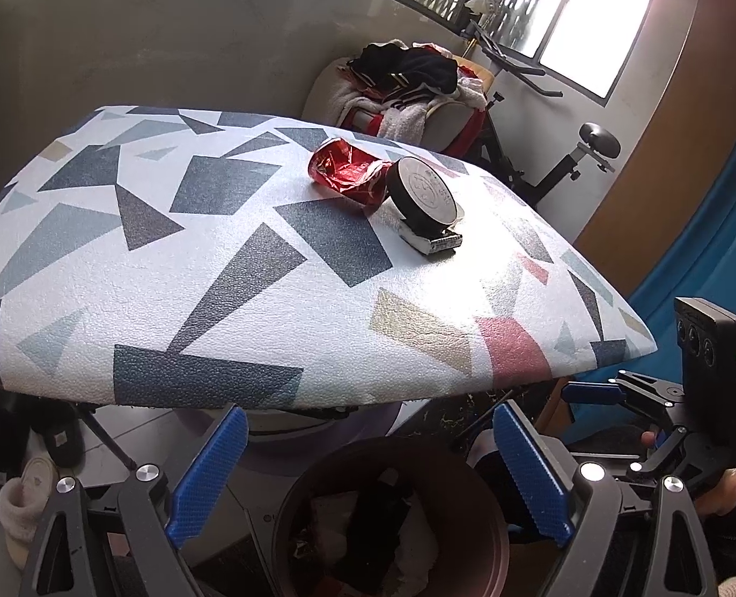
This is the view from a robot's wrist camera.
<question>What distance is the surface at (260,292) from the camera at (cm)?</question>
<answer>roughly 22.6 centimetres</answer>
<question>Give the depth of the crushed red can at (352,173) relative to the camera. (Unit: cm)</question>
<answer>roughly 36.6 centimetres</answer>
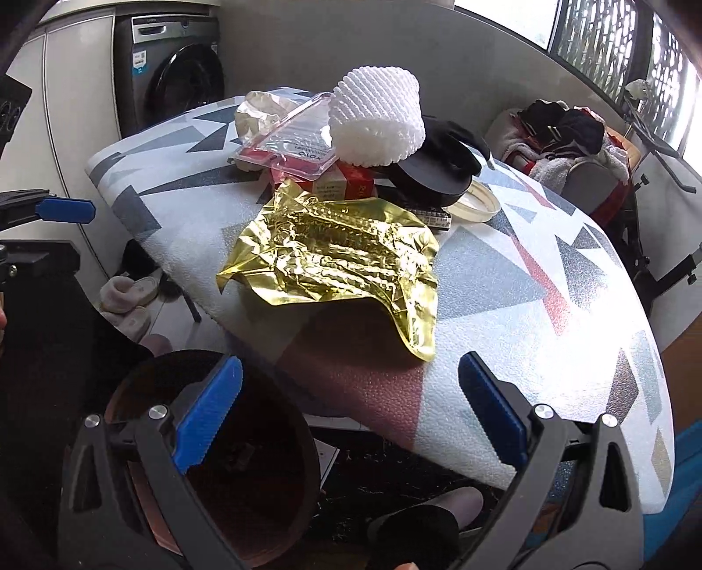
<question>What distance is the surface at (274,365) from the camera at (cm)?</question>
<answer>roughly 14.3 centimetres</answer>
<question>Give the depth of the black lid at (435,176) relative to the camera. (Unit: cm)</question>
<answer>roughly 22.0 centimetres</answer>
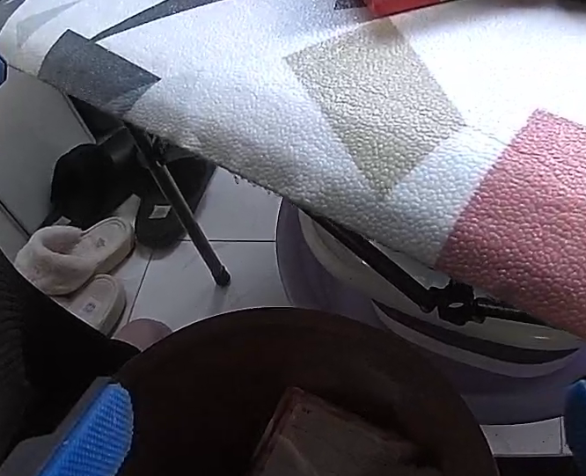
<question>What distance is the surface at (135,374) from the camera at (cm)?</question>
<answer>roughly 32.7 centimetres</answer>
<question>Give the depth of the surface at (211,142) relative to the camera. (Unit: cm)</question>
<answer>roughly 21.0 centimetres</answer>
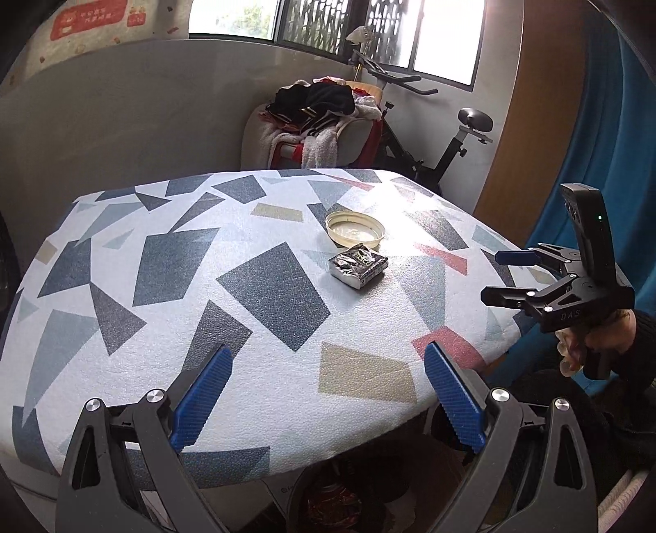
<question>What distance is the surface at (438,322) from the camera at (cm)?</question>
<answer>roughly 25.9 centimetres</answer>
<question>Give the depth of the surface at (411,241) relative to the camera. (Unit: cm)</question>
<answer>roughly 38.9 centimetres</answer>
